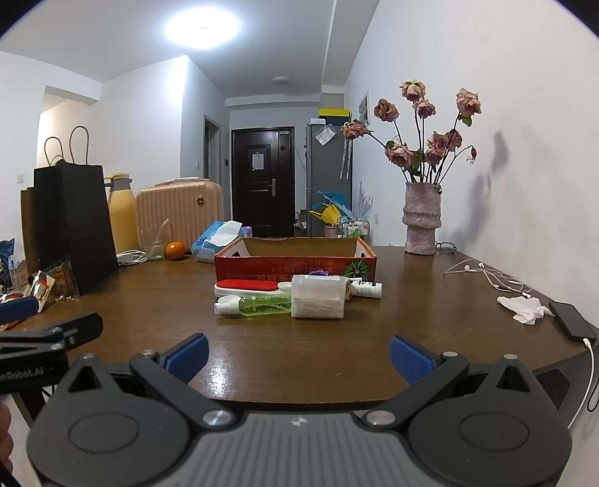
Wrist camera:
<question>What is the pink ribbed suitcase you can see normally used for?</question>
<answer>It is used for carrying clothes and belongings when travelling.</answer>
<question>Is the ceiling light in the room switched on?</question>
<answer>Yes, it is on.</answer>
<question>Compare the depth of the crumpled tissue at (524, 306) and the dark wooden table at (411, 284). Which is farther? Use a full sentence.</question>
<answer>Of the pair the crumpled tissue at (524, 306) and the dark wooden table at (411, 284), the one farther out is the dark wooden table.</answer>
<question>I'd like the distance from the camera to the translucent white plastic box at (318, 295). Measure in cm. Use a full sentence.</question>
<answer>The camera sees the translucent white plastic box at (318, 295) at a depth of 43.0 cm.</answer>
<question>For this image, determine the depth of the green spray bottle at (258, 304). Measure in cm. Use a full sentence.</question>
<answer>The range from the camera to the green spray bottle at (258, 304) is 44.9 cm.</answer>
<question>I'd like to know the width of the translucent white plastic box at (318, 295). Measure in cm. Use a full sentence.</question>
<answer>From the image, the width of the translucent white plastic box at (318, 295) is estimated at 8.6 cm.</answer>
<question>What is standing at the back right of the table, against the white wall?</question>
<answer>A vase of dried-looking flowers</answer>
